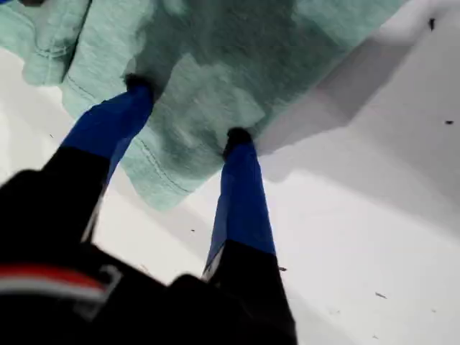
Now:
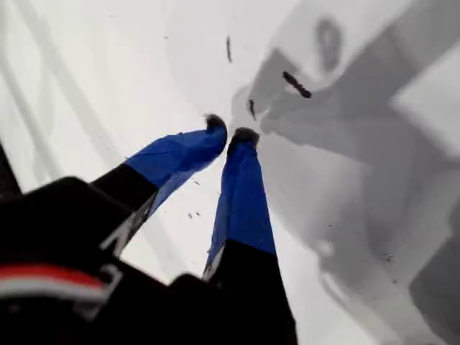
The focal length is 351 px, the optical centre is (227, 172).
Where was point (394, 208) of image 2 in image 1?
out of view
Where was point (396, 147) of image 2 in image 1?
out of view
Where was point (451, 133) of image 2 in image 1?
out of view
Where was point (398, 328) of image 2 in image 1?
out of view
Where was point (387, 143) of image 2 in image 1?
out of view
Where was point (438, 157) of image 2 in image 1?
out of view
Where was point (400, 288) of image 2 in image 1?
out of view
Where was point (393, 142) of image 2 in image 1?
out of view
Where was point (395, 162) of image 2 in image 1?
out of view
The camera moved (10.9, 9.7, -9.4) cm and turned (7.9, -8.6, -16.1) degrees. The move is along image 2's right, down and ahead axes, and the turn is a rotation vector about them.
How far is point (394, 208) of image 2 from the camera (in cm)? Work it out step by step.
Match in image 1: out of view, so can't triangulate
Estimated depth ~ 13.9 cm
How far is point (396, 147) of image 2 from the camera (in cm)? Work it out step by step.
Match in image 1: out of view, so can't triangulate
Estimated depth ~ 13.1 cm
